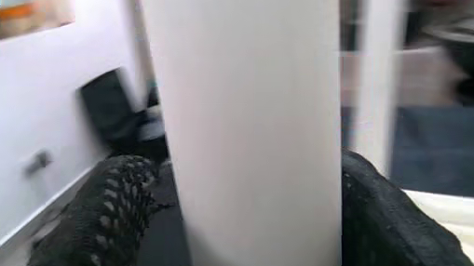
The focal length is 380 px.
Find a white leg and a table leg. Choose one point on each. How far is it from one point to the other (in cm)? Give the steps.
White leg: at (246, 152), depth ≈ 6.1 cm
Table leg: at (255, 169), depth ≈ 6.1 cm
Difference across the image ≈ 0.3 cm
Depth difference = 6.1 − 6.1 = 0.0 cm
Distance = √(difference across the image² + depth difference²) = √(0.3² + 0.0²) = 0.3 cm
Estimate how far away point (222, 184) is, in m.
0.064
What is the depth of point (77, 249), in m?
0.062
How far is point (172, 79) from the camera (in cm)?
6.3
